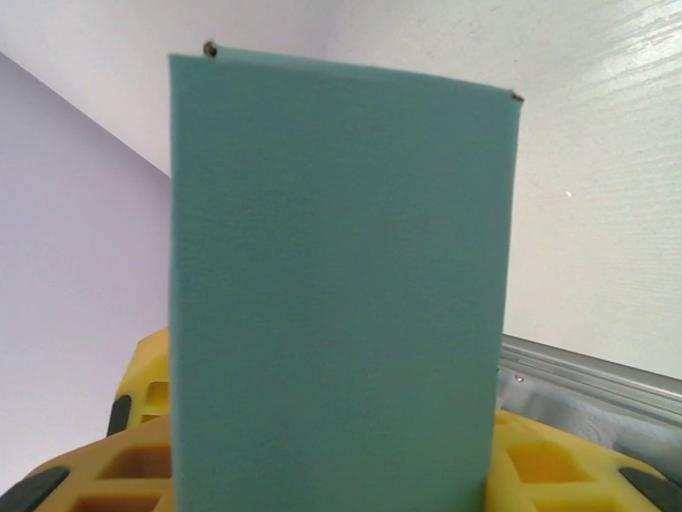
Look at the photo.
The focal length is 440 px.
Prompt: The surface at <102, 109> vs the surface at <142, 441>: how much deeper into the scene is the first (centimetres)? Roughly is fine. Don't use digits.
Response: forty-nine centimetres

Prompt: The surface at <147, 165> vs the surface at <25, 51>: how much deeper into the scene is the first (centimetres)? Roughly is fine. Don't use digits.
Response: fifteen centimetres

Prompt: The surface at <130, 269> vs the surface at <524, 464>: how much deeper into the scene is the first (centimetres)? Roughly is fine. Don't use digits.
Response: sixty-two centimetres

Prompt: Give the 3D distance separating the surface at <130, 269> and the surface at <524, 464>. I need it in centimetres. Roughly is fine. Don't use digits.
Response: seventy-two centimetres

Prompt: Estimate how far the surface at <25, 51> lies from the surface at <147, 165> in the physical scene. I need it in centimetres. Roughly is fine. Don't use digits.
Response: twenty-one centimetres

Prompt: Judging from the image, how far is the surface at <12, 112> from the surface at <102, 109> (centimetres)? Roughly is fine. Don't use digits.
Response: fourteen centimetres

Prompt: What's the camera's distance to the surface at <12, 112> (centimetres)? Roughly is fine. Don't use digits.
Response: fifty-nine centimetres

